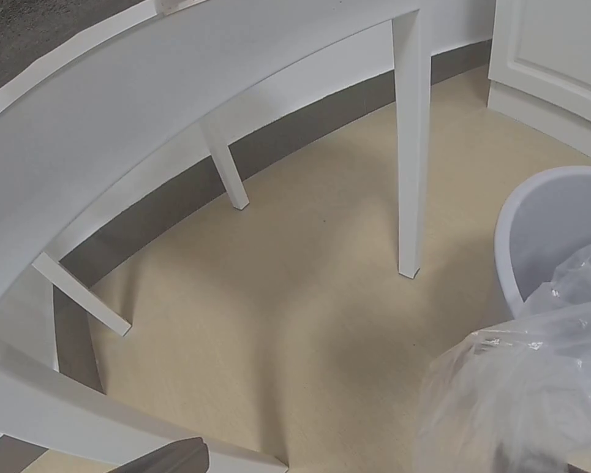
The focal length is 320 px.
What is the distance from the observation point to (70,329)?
1.600 feet

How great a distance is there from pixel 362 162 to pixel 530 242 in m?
0.488

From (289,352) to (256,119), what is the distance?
488 millimetres

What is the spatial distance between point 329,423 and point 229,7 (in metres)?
0.392

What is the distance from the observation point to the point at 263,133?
698 millimetres

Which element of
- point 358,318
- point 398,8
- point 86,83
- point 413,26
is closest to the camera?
point 86,83

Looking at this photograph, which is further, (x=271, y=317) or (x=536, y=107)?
(x=536, y=107)

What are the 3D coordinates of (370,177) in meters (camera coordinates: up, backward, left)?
(0.121, -0.635, -0.149)

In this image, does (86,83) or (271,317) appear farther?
(271,317)

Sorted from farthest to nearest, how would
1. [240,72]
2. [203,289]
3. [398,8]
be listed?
[203,289] > [398,8] > [240,72]

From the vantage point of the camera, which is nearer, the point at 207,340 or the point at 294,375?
the point at 294,375

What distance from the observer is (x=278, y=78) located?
25.83 inches

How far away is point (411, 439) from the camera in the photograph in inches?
11.84

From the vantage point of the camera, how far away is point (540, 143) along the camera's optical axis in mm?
606

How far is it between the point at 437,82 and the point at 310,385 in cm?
94.5

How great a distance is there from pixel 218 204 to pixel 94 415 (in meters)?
0.602

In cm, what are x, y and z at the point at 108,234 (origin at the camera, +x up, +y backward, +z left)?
(1.4, -60.7, 37.8)

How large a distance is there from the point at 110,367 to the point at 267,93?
60.0cm

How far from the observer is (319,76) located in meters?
0.698

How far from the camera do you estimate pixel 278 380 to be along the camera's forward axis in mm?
396

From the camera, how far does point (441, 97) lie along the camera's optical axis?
826 mm

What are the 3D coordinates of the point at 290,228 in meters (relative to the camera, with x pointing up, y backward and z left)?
(0.014, -0.587, 0.009)

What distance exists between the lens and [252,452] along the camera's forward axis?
0.270m
